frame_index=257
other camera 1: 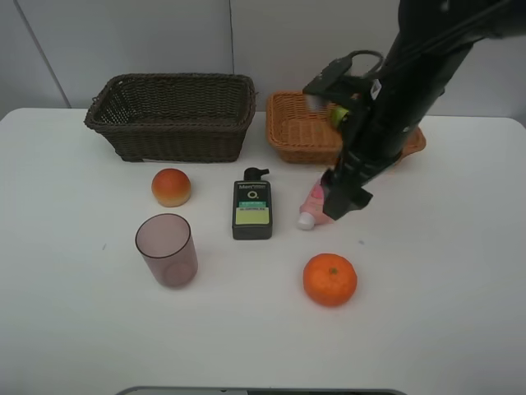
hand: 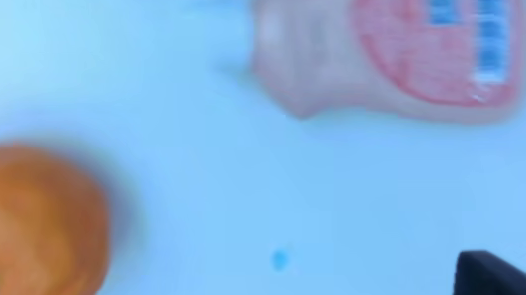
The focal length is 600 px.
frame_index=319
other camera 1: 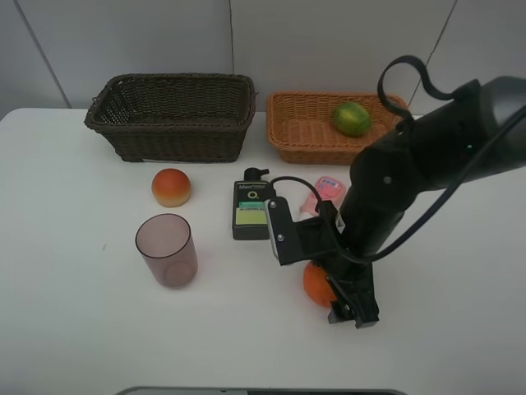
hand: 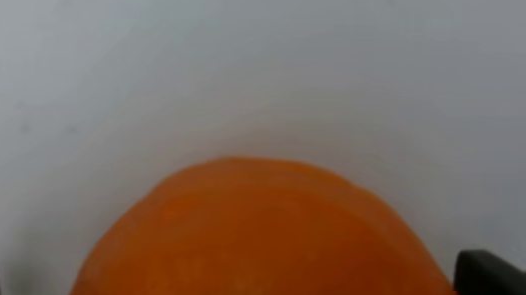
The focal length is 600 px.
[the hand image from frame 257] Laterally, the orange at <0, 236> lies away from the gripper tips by 6.7cm to the left.
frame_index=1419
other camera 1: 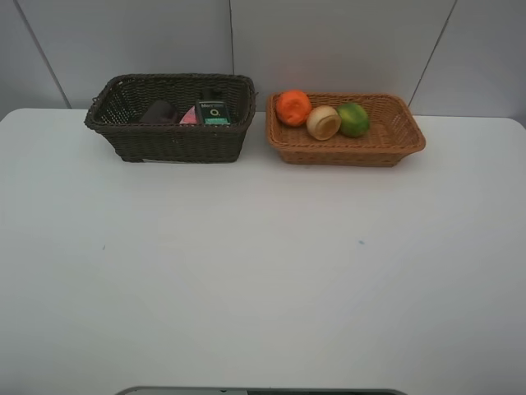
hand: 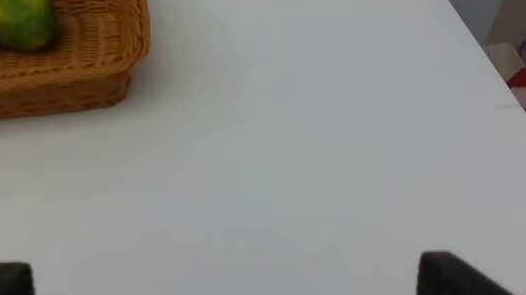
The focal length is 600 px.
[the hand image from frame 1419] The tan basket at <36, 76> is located 39.0cm from the end effector's fingertips.
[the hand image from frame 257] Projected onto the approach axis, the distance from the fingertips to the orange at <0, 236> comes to 6.3cm.
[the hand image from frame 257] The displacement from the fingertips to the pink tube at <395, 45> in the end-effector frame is 6.2cm to the right, 2.3cm up and 10.6cm forward.
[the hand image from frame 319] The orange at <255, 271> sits 3.6cm from the gripper's fingertips.
